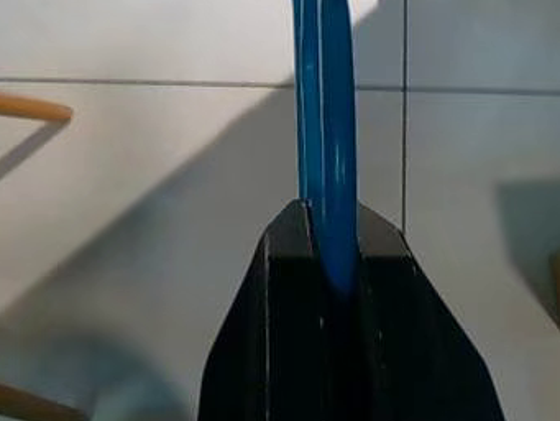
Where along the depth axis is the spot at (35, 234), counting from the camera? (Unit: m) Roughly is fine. 0.76
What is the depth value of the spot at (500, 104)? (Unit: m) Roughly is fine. 0.74
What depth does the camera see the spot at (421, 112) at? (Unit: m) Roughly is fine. 0.74
